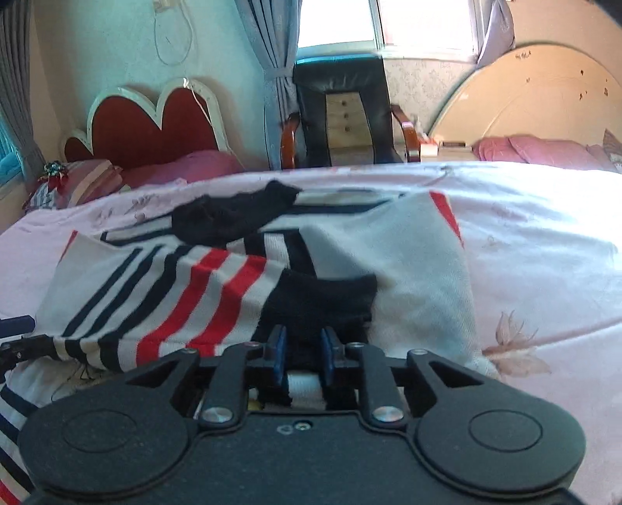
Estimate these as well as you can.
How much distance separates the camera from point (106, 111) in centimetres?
About 135.7 centimeters
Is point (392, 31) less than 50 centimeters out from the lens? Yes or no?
No
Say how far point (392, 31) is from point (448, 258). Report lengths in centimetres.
About 154.5 centimeters
